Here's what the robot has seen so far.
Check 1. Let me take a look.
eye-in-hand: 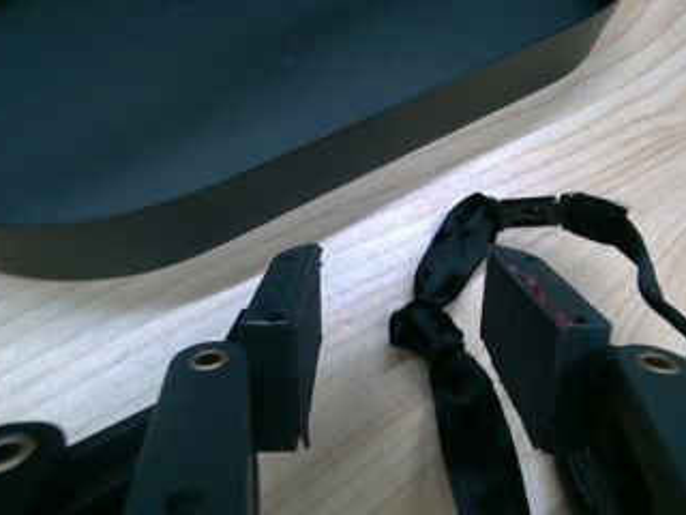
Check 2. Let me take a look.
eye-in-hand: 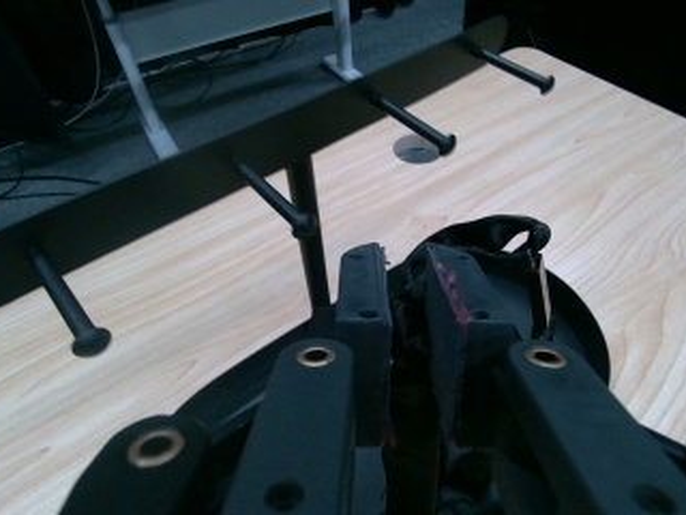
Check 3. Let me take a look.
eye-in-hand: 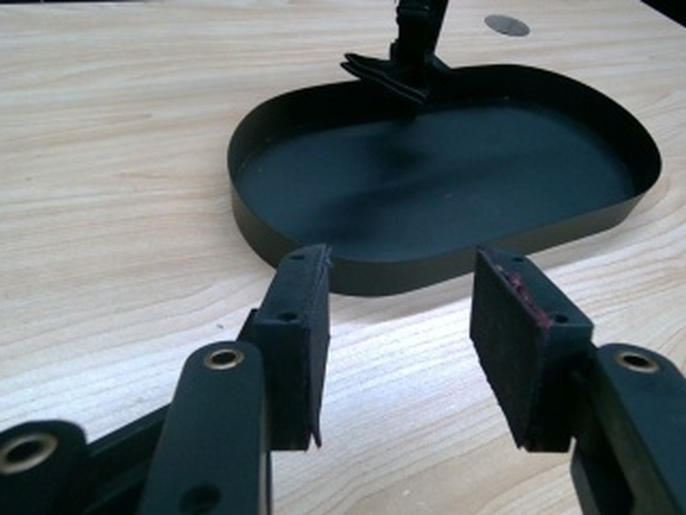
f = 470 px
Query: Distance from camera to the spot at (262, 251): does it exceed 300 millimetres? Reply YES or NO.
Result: NO
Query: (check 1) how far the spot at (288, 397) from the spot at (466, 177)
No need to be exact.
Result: I get 111 millimetres.
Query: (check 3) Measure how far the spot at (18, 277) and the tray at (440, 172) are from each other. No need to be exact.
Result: Somewhere around 248 millimetres.
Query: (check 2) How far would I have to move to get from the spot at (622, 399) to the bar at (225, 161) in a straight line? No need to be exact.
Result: The distance is about 277 millimetres.
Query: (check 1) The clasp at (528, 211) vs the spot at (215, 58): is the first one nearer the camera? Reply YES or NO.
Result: YES
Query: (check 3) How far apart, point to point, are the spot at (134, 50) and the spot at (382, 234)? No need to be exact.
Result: roughly 260 millimetres
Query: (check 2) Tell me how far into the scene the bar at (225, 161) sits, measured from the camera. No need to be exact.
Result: Close to 159 millimetres.
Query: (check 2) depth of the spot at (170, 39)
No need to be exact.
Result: Approximately 1438 millimetres.
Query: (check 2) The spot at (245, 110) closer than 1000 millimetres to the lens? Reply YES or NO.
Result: NO
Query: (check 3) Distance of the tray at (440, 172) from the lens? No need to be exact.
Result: Maybe 314 millimetres.
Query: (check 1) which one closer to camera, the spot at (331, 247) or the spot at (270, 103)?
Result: Pretty sure it's the spot at (331, 247).
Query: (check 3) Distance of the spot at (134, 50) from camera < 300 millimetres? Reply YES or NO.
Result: NO
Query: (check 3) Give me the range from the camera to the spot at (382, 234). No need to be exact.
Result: 271 millimetres from the camera.
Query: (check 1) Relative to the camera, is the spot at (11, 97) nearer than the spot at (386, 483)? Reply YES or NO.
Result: NO
